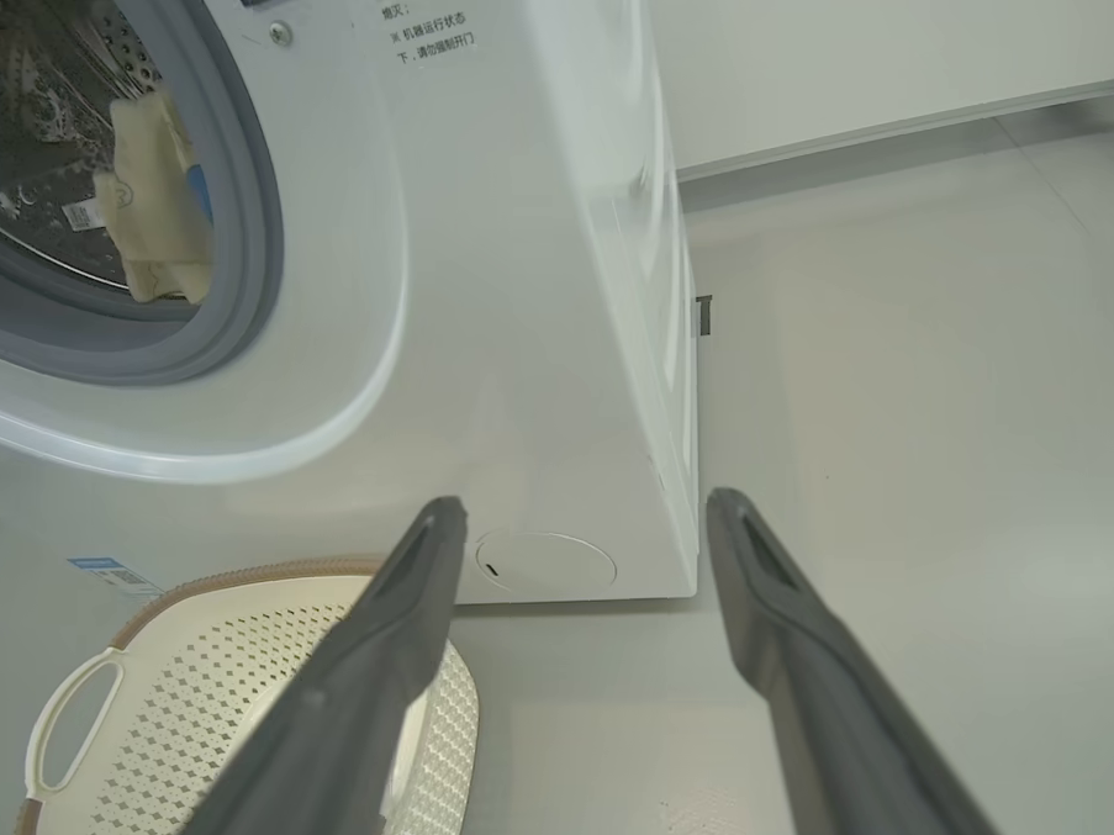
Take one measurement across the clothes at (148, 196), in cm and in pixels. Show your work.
Real size ≈ 12.4 cm
Opposite edges: (127, 100), (171, 294)
Apparent size = √((171 - 127)² + (294 - 100)²) = 199 px
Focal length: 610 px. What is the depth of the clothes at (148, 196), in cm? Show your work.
Distance = focal length · real size / apparent size = 610 · 12.4 / 199 = 38.0 cm
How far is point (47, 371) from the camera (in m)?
0.386
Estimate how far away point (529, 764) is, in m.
0.452
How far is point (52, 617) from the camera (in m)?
0.711
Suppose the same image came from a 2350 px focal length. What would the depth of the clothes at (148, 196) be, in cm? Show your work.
Distance = focal length · real size / apparent size = 2350 · 12.4 / 199 = 146.4 cm
